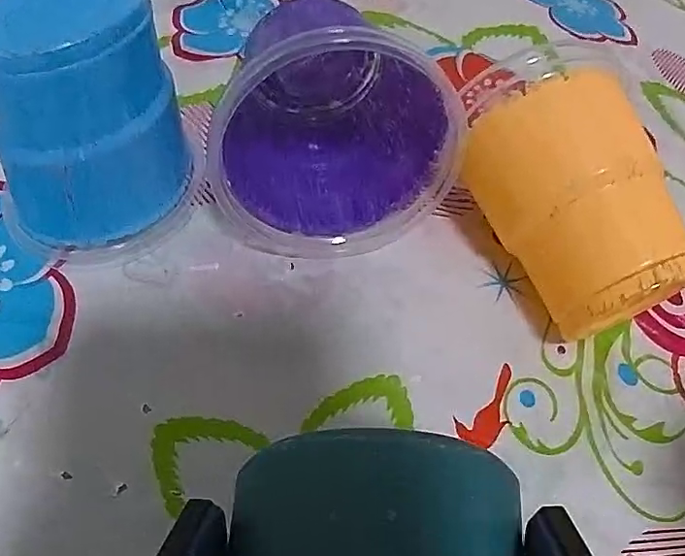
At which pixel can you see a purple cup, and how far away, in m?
[336,147], 0.221 m

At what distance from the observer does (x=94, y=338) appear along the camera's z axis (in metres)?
0.175

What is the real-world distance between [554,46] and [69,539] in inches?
12.84

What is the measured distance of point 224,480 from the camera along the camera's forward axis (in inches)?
6.10

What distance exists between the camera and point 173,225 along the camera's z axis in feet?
0.664

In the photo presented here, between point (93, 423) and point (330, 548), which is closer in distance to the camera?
point (330, 548)

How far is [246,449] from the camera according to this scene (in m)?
0.161

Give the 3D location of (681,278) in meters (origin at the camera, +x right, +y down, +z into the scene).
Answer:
(0.098, -0.003, 0.154)

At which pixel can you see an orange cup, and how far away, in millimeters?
(587, 195), 162 millimeters

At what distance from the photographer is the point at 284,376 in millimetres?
175

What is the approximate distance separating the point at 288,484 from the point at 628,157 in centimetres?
13.5

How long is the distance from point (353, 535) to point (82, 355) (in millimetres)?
113

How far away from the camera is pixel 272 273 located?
7.71 inches

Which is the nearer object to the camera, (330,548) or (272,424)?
(330,548)

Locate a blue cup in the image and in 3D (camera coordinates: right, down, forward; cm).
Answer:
(83, 127), at (-7.2, -4.4, 15.4)

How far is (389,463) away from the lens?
0.107 m

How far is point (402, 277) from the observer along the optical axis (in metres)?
0.201

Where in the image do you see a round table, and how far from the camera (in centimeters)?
(132, 379), 16.9 centimeters

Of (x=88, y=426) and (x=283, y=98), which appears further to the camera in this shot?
(x=283, y=98)

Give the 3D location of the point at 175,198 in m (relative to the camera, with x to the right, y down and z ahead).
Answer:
(-0.056, -0.028, 0.196)

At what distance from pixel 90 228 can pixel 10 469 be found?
0.078 meters
